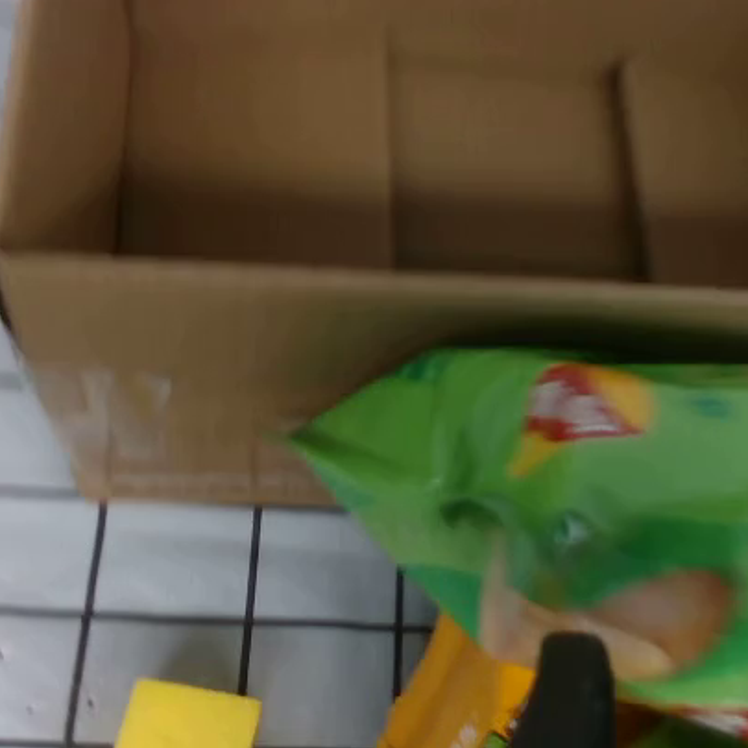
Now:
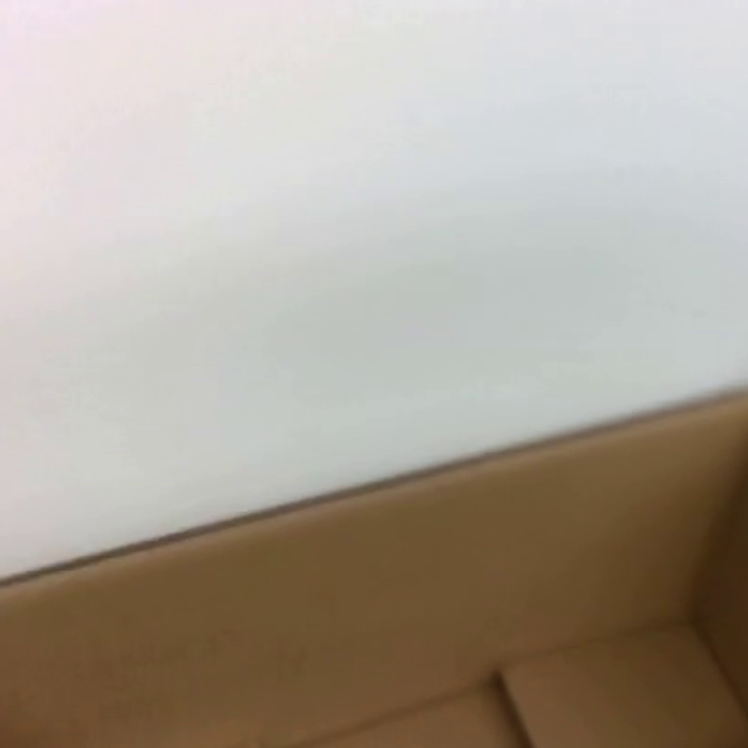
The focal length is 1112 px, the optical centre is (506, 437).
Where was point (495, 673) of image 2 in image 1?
[616, 64]
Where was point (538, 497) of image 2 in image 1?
out of view
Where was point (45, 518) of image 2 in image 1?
out of view
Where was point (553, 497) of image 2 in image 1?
out of view
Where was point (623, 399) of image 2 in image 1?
out of view
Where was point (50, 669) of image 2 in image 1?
out of view
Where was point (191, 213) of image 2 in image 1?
out of view
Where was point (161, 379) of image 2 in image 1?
out of view
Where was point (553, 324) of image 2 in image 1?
out of view
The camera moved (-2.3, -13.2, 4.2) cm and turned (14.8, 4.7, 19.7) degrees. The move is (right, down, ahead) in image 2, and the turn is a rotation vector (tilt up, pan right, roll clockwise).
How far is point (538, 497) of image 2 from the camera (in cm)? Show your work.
In image 1: out of view, so can't triangulate
Depth by eye ≈ 39.0 cm
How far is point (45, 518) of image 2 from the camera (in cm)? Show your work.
In image 1: out of view, so can't triangulate
Depth by eye ≈ 34.8 cm
